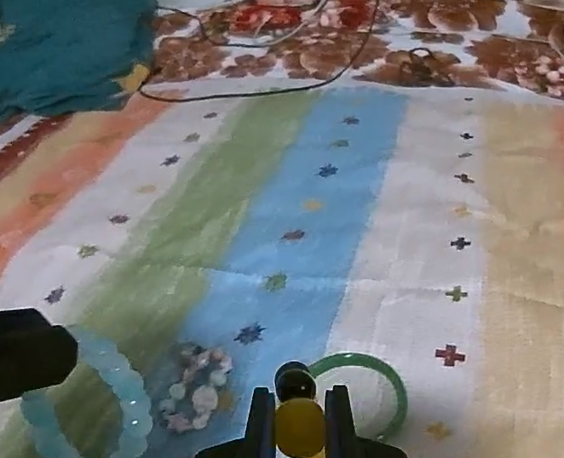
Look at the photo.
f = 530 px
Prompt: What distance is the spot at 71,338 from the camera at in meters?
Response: 0.149 metres

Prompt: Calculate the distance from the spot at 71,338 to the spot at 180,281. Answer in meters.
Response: 0.280 metres

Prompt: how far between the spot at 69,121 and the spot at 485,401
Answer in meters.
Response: 0.728 metres

